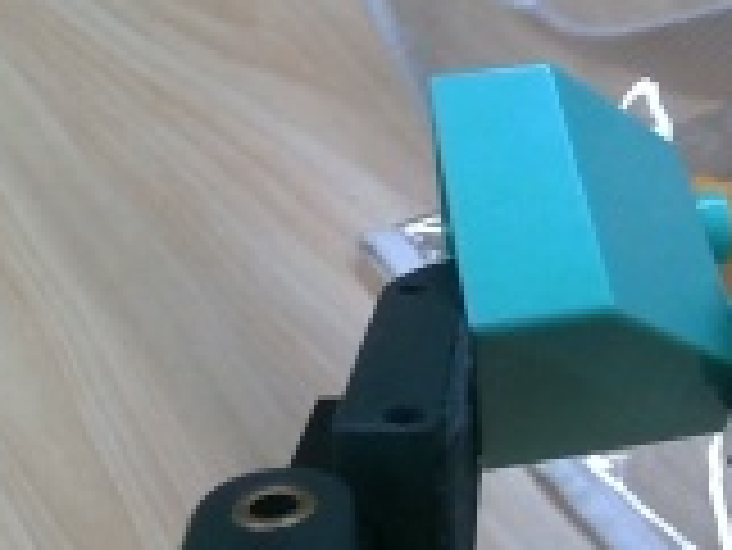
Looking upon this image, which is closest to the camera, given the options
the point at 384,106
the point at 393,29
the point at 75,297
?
the point at 393,29

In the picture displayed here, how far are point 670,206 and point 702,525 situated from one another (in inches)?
5.69

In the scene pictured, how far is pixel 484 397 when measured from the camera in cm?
9.5

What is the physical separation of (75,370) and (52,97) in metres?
0.12

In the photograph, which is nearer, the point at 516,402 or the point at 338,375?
the point at 516,402

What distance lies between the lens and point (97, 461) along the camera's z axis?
0.25m

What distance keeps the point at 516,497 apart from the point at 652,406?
0.15 metres

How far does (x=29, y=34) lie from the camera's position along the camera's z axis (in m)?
0.37

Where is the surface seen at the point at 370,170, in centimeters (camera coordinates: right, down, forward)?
(0.3, -3.3, 32.1)

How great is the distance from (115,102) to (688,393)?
27.9 centimetres

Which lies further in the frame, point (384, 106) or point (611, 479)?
point (384, 106)

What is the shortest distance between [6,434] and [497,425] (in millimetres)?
183

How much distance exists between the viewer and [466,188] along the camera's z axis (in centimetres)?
10.1

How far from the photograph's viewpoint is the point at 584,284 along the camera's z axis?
0.293 feet

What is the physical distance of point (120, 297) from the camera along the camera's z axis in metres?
0.28

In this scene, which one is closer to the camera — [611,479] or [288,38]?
[611,479]

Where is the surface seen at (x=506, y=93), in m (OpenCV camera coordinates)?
(0.016, -0.021, 0.113)

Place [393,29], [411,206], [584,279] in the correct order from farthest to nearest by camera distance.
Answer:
[411,206] > [393,29] > [584,279]

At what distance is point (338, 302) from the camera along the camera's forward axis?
282 millimetres

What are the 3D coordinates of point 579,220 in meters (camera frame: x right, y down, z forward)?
(0.021, -0.005, 0.094)

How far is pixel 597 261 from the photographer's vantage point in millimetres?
91

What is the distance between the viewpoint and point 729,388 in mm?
98

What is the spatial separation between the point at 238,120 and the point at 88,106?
0.05 meters
